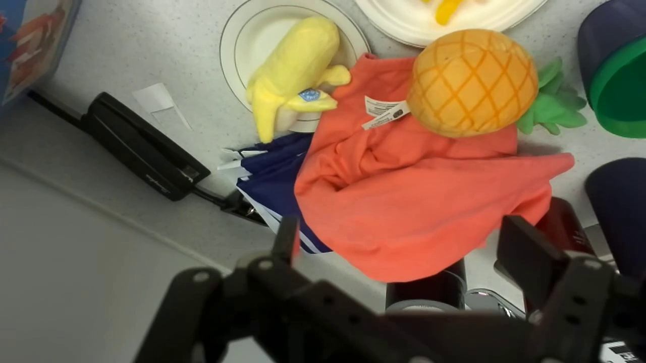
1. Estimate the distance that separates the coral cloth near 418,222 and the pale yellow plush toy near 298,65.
7.9 in
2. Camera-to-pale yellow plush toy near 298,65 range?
12.9 in
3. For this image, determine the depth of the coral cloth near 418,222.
15.4 in
